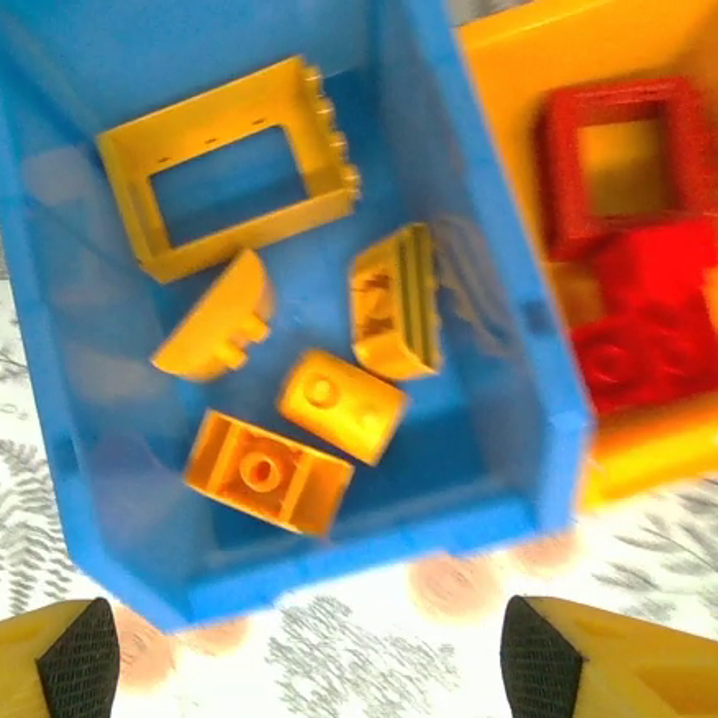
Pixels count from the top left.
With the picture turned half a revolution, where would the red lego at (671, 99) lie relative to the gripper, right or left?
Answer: Left
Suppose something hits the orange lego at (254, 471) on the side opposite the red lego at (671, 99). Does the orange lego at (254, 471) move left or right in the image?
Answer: Right
